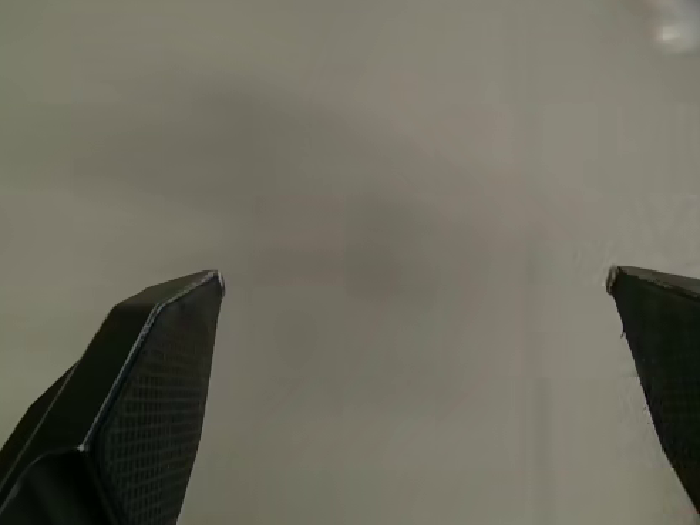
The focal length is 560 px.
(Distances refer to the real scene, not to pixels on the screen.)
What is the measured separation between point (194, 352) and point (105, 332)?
1.8 cm

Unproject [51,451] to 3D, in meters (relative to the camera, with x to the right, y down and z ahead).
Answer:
(-0.030, 0.019, 0.055)

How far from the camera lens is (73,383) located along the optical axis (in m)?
0.063

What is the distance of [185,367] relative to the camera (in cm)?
8.2

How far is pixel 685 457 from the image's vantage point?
80mm

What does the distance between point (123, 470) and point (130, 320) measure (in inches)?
0.75

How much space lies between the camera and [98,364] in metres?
0.065

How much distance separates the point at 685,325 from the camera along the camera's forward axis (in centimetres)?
8.1

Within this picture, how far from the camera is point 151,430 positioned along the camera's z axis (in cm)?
6.9

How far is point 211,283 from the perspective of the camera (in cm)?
10.0

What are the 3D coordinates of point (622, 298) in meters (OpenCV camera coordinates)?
(0.049, 0.006, 0.101)

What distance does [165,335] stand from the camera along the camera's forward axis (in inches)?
2.96

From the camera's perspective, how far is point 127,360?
0.065 metres

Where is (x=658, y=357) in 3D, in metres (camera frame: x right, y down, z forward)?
(0.048, 0.015, 0.088)
